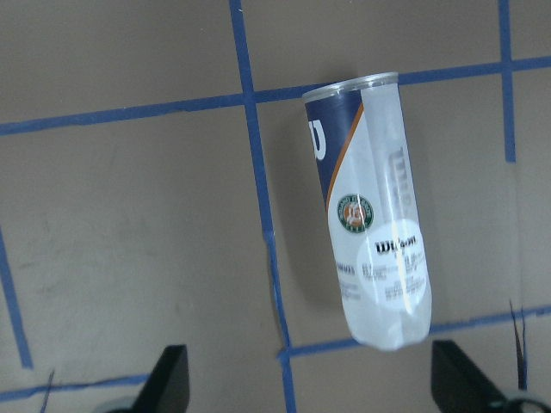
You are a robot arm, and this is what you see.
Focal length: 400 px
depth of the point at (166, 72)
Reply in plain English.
From where the picture was taken, the point at (166, 72) is about 0.348 metres away.
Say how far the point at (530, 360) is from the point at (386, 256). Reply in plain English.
In the real scene, the point at (530, 360) and the point at (386, 256) are separated by 0.241 metres, point to point.
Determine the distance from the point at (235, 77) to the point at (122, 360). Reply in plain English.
The vector from the point at (235, 77) to the point at (122, 360) has a length of 0.284 metres.
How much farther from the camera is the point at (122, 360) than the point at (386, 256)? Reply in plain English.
The range offset of the point at (122, 360) beyond the point at (386, 256) is 0.070 metres.
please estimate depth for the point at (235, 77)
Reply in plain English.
In this image, the depth of the point at (235, 77) is roughly 0.353 metres.
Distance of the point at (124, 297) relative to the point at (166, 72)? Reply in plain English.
The distance of the point at (166, 72) from the point at (124, 297) is about 0.208 metres.
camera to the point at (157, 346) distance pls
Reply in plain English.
The range from the camera to the point at (157, 346) is 0.382 metres.
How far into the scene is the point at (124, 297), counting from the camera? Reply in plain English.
In this image, the depth of the point at (124, 297) is roughly 0.373 metres.
